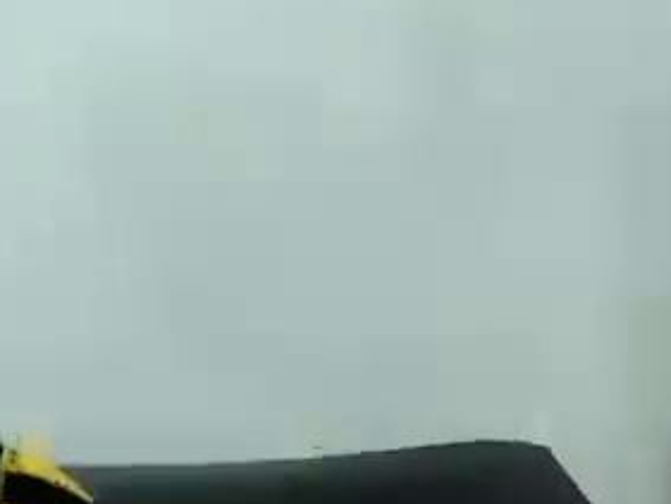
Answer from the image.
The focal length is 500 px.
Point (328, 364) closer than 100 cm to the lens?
Yes.

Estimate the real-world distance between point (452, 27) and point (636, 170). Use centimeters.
23.1 cm.

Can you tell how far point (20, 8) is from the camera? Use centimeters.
54.3 cm.

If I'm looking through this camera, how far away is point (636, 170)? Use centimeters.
43.5 cm.

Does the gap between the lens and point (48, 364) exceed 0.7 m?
No.

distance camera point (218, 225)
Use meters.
0.491 m.

